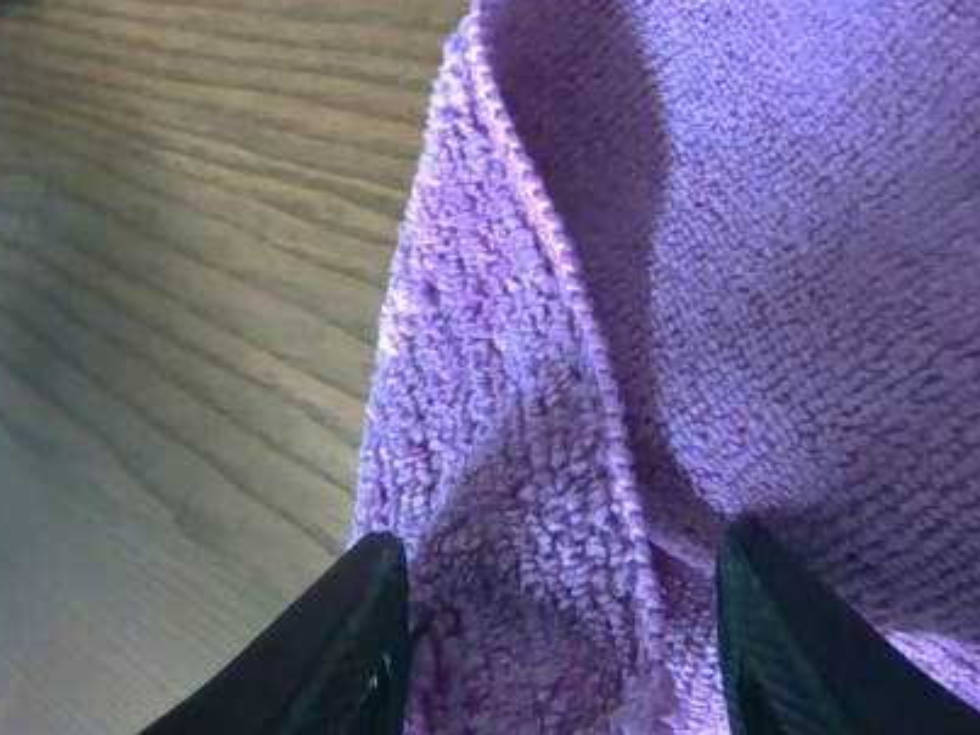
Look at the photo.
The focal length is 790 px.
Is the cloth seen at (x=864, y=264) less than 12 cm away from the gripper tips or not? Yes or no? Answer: yes
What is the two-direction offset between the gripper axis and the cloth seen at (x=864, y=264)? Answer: right by 3.9 cm and up by 3.4 cm
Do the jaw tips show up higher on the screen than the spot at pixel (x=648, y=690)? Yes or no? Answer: yes
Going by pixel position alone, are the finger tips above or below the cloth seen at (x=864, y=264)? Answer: below
